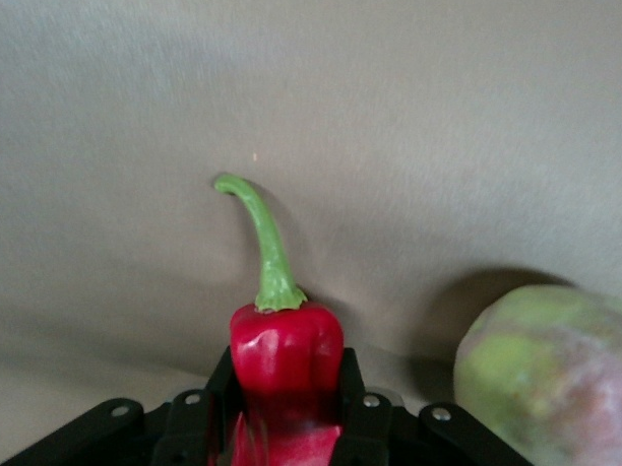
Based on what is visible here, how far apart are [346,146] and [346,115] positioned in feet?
0.04

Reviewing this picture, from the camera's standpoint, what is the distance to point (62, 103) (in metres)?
0.13

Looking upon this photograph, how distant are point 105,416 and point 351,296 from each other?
0.294 feet

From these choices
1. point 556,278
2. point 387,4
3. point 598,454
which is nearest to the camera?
point 598,454

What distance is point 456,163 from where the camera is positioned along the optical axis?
0.14 metres

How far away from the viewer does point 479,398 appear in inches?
5.17

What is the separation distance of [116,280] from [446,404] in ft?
0.40

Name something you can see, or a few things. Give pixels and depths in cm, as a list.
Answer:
- red chili pepper (288,379): 12.8 cm

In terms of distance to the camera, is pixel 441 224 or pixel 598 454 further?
pixel 441 224

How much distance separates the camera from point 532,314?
5.21 inches

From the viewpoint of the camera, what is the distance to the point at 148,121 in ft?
0.45

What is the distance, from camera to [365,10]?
0.13m

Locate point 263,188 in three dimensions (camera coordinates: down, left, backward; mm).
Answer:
(-16, 17, -143)

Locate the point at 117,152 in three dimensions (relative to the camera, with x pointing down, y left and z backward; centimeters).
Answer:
(-2.8, 6.8, -13.8)

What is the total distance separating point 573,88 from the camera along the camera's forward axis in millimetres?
140

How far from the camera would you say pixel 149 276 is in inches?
5.85

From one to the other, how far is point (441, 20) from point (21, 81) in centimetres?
14.2

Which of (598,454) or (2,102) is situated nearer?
(598,454)
